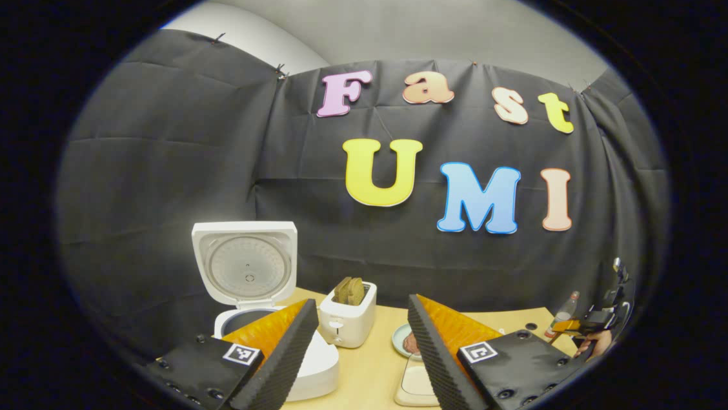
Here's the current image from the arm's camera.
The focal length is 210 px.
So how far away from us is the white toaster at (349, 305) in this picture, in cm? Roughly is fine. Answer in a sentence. In this image, the depth of the white toaster at (349, 305) is roughly 57 cm.
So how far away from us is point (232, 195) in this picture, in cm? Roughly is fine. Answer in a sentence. In this image, the depth of point (232, 195) is roughly 93 cm.
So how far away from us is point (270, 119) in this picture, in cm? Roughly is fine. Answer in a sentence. In this image, the depth of point (270, 119) is roughly 112 cm.
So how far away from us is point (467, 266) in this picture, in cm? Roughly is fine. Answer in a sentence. In this image, the depth of point (467, 266) is roughly 77 cm.
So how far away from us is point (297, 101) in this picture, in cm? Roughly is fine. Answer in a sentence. In this image, the depth of point (297, 101) is roughly 108 cm.
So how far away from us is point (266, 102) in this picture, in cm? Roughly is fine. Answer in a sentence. In this image, the depth of point (266, 102) is roughly 108 cm.
